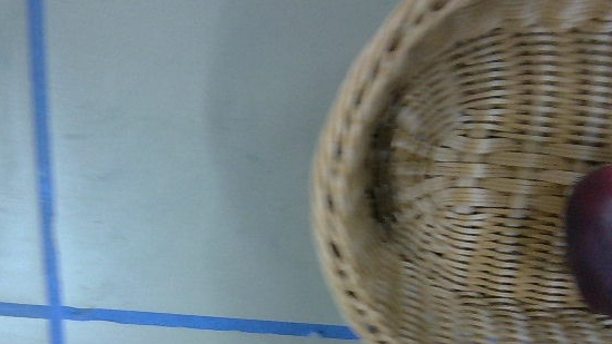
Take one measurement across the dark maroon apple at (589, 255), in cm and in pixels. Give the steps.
Physical size ≈ 7.0 cm
Edge pixels: (589, 174), (589, 305)
Apparent size = 305 − 174 = 131 px
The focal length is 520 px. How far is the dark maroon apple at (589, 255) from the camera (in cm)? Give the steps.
Distance from the camera = focal length × physical size / apparent size = 520 × 7.0 / 131 = 27.8 cm
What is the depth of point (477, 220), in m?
0.319
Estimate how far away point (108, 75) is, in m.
0.311
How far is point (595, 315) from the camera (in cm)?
32.2
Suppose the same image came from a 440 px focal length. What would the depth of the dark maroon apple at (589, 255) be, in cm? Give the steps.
Distance from the camera = focal length × physical size / apparent size = 440 × 7.0 / 131 = 23.5 cm
